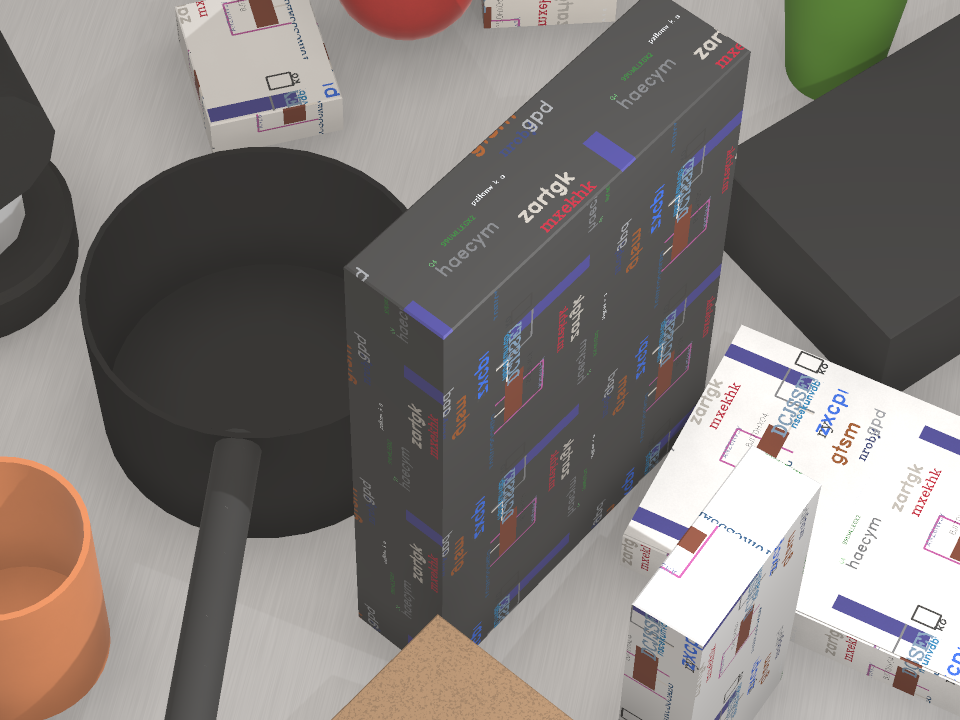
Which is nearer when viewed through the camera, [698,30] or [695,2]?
[698,30]

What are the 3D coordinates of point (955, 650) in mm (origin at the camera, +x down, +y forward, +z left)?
(135, 1393, -222)

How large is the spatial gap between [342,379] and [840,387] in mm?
249

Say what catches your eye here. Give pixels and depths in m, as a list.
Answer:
- box (540,324): 1.247 m

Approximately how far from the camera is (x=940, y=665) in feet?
4.56

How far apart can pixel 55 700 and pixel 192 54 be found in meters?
0.38

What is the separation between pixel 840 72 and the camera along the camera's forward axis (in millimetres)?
1584

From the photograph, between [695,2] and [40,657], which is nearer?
[40,657]

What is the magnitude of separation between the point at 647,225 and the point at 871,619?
0.24 meters

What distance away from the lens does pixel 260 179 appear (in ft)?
4.87

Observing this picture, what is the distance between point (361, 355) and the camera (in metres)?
1.24

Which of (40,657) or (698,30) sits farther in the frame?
(40,657)

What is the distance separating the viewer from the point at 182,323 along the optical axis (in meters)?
1.52

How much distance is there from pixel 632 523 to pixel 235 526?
8.01 inches

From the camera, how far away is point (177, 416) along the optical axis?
1.49 meters

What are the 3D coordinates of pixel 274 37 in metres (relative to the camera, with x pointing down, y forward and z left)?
(-0.172, 1.595, 0.110)

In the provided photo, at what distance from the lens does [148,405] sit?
1.38 m

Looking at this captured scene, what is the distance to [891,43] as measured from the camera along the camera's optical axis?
5.221 ft
